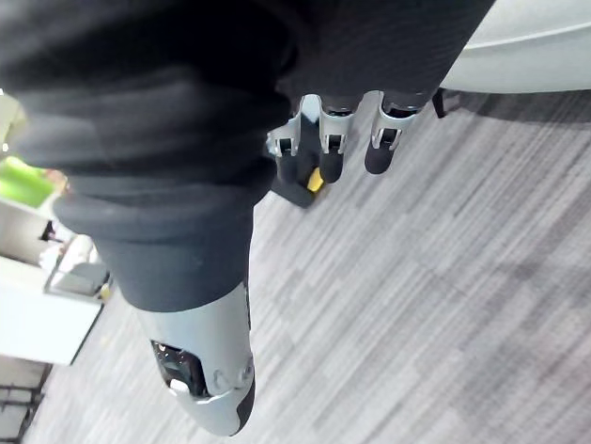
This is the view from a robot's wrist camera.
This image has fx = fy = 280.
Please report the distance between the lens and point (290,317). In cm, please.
roughly 95.4 centimeters
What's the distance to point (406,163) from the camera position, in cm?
roughly 87.3 centimeters
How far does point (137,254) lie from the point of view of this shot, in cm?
roughly 5.7 centimeters
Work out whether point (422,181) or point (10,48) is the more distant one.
point (422,181)
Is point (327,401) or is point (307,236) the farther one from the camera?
point (307,236)
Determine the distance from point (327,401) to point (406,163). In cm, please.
roughly 70.9 centimeters
